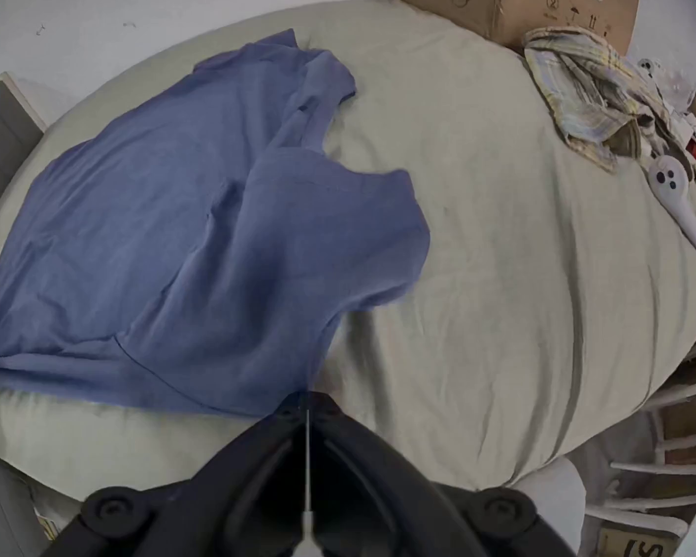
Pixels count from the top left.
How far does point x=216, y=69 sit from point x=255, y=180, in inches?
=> roughly 11.5 inches
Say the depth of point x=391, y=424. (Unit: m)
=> Point x=391, y=424 sits about 0.131 metres away.
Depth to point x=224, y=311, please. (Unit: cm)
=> Close to 15.9 centimetres.
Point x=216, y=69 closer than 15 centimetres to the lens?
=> No.
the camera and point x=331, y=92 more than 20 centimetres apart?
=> Yes.
